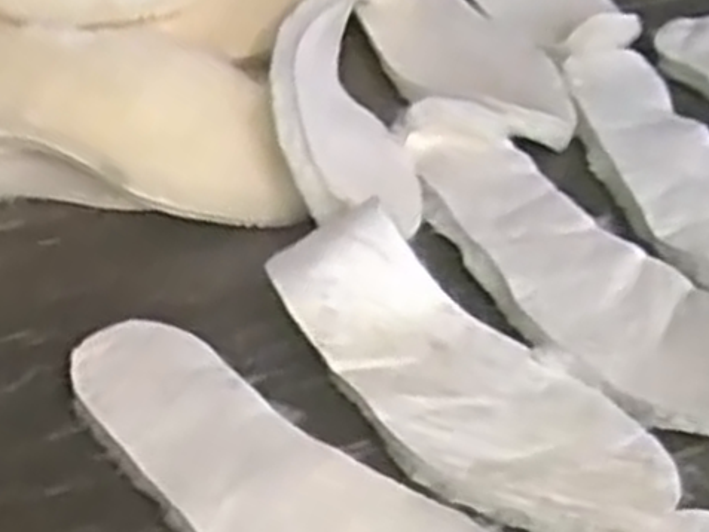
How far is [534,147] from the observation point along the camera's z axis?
0.69 m

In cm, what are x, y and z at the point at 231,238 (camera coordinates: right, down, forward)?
(-6.6, -1.4, 63.2)

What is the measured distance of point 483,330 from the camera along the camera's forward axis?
0.57 meters

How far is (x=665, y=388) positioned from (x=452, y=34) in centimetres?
33.6

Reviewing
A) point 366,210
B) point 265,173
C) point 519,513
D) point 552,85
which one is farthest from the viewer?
point 552,85

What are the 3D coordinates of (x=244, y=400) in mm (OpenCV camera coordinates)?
(-51, 63, 531)

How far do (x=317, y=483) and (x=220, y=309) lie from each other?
0.14m

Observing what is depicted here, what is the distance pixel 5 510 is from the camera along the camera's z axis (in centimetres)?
49.0

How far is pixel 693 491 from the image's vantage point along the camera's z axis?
0.50 meters

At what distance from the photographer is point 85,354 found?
541 mm

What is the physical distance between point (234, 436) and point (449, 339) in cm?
12.0

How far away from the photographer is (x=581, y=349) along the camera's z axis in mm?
556

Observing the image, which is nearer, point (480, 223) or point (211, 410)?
point (211, 410)

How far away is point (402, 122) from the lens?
69.4 cm

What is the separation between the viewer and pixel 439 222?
63.3 centimetres

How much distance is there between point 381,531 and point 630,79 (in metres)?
0.40

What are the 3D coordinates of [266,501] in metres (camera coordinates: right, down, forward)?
(-0.038, 0.101, 0.483)

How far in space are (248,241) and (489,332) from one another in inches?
5.84

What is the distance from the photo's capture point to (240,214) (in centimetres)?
62.9

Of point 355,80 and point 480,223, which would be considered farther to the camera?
point 355,80

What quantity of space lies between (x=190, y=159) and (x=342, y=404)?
172mm

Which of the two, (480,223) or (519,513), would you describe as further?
(480,223)

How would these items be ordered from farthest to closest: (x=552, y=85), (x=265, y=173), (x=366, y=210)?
1. (x=552, y=85)
2. (x=265, y=173)
3. (x=366, y=210)
